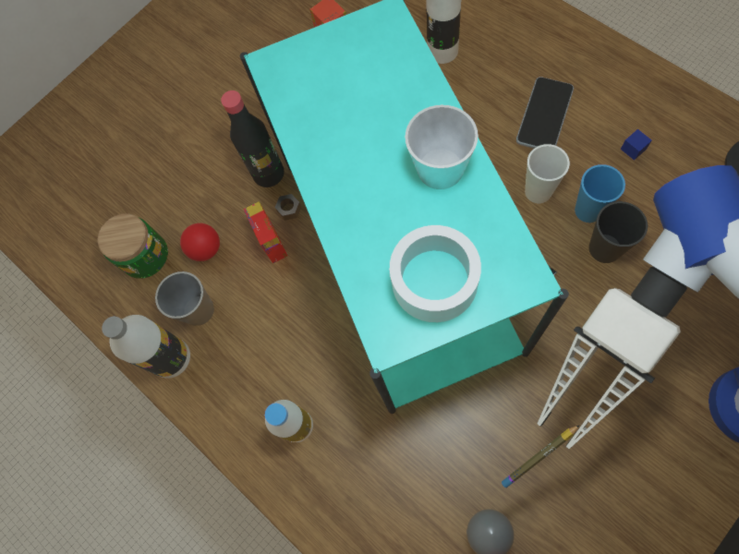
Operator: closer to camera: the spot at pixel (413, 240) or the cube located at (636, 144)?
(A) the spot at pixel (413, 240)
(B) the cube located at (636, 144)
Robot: (A) the spot at pixel (413, 240)
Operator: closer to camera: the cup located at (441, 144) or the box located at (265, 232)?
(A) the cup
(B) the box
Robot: (A) the cup
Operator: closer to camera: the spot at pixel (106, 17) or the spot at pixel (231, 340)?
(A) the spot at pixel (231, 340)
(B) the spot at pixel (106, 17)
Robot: (A) the spot at pixel (231, 340)
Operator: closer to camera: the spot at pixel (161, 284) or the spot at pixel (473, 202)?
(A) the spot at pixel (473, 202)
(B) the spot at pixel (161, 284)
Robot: (A) the spot at pixel (473, 202)
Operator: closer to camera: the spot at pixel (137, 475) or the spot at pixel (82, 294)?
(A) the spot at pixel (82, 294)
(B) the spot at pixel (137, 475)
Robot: (A) the spot at pixel (82, 294)
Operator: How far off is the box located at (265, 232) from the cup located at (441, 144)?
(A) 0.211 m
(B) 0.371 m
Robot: (B) 0.371 m
